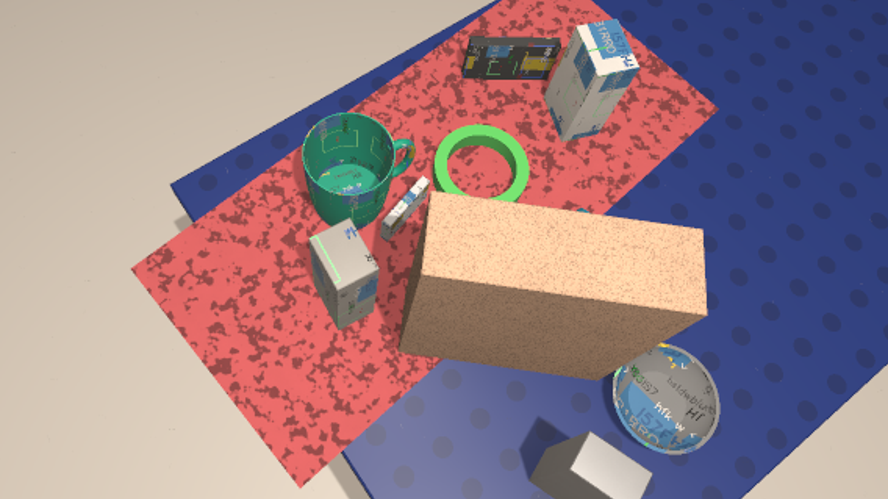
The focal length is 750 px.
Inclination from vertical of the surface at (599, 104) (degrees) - 0 deg
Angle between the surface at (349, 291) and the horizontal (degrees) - 89 deg
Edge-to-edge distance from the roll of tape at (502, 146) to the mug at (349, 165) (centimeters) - 3.1cm
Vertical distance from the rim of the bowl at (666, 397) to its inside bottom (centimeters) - 2.3cm
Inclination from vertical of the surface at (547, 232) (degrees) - 90 deg
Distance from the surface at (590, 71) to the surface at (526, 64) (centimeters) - 12.3cm
